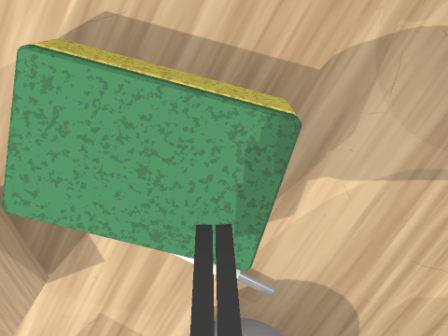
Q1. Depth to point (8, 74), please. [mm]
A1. Maybe 151 mm.

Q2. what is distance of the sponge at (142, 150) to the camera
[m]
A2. It's about 0.130 m away.

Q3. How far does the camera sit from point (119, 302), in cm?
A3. Its depth is about 18.7 cm.

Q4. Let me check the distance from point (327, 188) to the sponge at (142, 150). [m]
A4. I get 0.077 m.

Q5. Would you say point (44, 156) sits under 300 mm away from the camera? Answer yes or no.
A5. yes

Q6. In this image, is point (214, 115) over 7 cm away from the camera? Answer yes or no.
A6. yes

